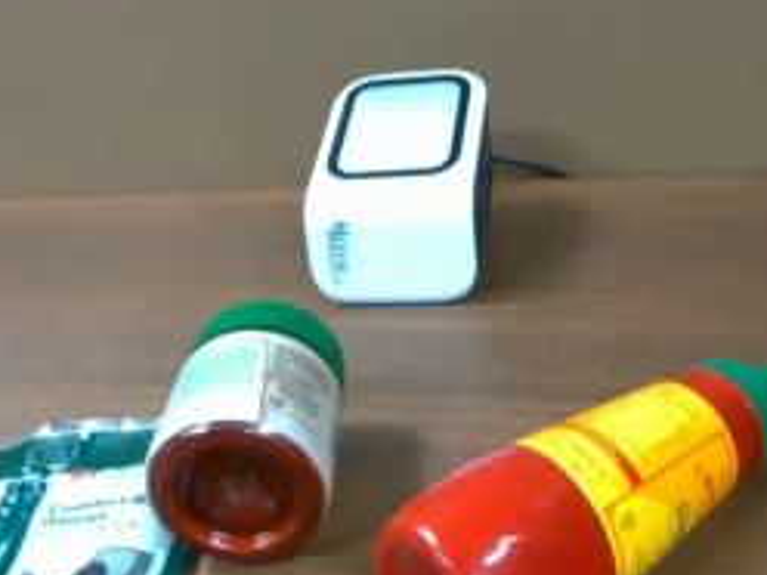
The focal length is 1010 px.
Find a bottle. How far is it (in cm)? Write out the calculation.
Location: (518, 548)
Edges: (547, 431), (642, 573)
Span in pixels = sqrt((642 - 547)^2 + (573 - 431)^2) = 171 px
True span ≈ 4.9 cm
Depth = focal length * true span / span in pixels = 1010 * 4.9 / 171 = 28.9 cm
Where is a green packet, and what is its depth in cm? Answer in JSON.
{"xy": [57, 564], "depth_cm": 35.7}
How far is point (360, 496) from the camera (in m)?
0.390
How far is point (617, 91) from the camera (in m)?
0.602
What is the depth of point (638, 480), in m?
0.306
